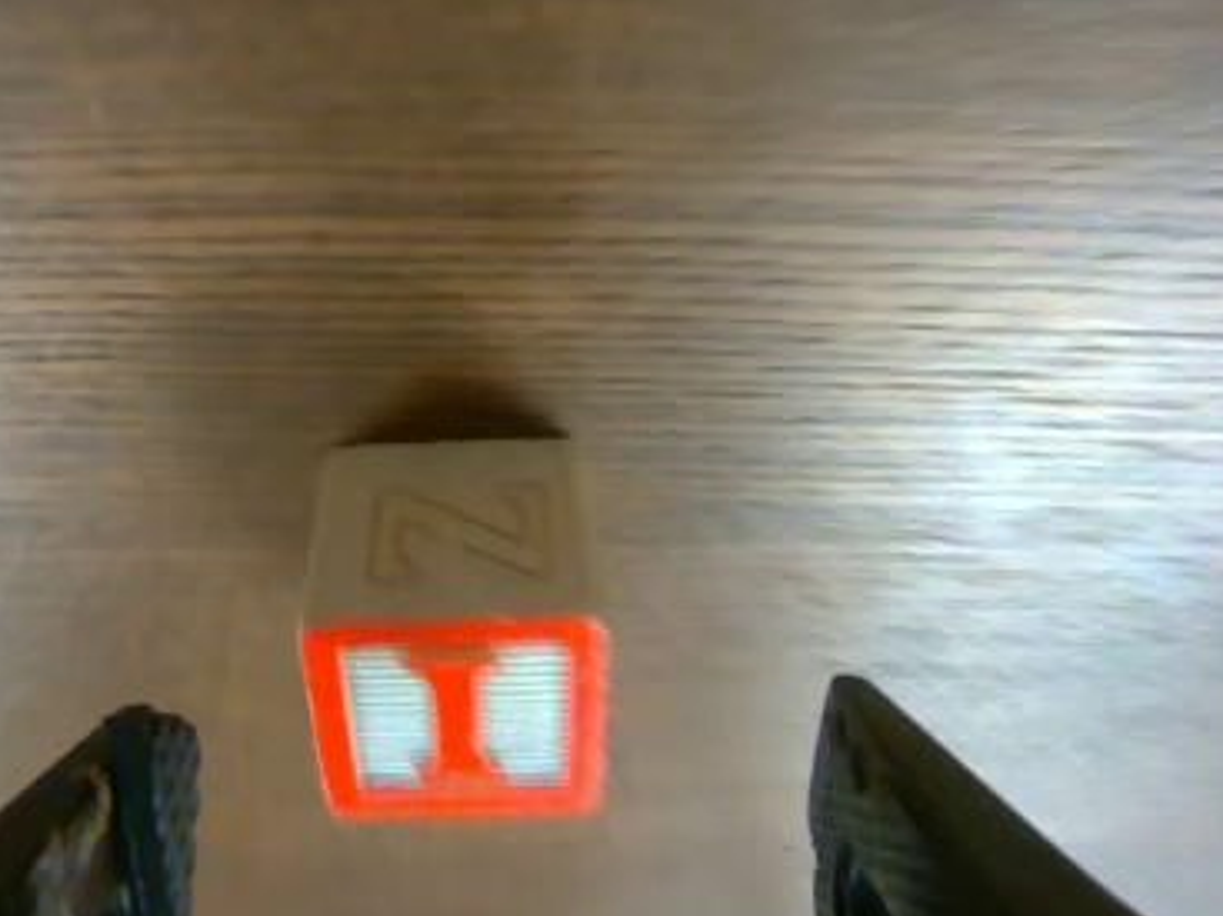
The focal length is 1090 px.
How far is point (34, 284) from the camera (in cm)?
12.1
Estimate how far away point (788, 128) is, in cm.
11.1
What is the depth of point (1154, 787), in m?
0.17
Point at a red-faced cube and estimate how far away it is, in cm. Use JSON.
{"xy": [451, 637], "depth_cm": 10.7}
